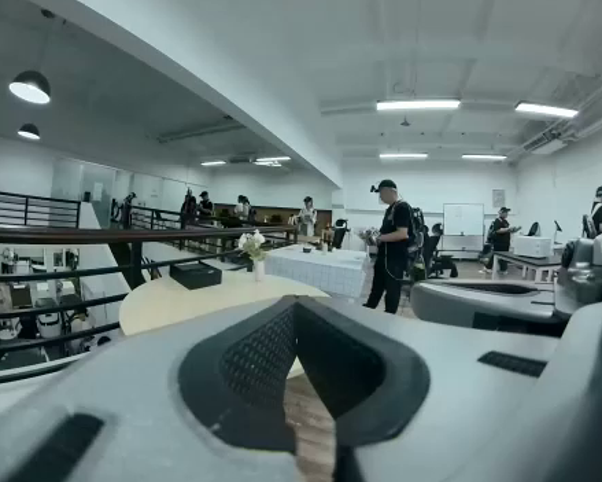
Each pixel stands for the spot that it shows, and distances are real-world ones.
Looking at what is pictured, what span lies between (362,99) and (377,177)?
2634 millimetres

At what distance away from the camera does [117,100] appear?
2776 millimetres

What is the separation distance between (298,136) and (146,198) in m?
4.448

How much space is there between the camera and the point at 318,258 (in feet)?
6.702

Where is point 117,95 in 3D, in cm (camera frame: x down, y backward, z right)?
(-268.9, -258.3, -371.1)

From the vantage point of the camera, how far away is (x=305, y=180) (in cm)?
557.7

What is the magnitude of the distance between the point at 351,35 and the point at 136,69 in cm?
338.2

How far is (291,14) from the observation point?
4.787 feet

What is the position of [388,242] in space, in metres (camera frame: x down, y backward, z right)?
(0.032, -1.929, 0.838)

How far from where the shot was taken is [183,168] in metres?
5.244

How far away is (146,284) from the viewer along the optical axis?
34.68 inches

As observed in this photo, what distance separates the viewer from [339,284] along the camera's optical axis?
1.760 metres

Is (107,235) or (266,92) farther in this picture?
(266,92)

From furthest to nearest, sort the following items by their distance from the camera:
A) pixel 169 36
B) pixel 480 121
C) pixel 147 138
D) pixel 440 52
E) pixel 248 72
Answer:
pixel 147 138
pixel 480 121
pixel 440 52
pixel 248 72
pixel 169 36

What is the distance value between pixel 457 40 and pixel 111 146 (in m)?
6.979

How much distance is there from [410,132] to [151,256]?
680.7cm

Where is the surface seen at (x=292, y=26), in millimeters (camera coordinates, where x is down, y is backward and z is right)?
(-2515, -1649, -79)

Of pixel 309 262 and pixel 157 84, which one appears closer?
pixel 309 262

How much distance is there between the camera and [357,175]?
5623 millimetres

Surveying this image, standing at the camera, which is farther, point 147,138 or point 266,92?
point 147,138

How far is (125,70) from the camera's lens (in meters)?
1.989

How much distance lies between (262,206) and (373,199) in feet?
10.465

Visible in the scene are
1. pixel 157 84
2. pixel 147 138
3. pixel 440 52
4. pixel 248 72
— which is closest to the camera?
pixel 248 72
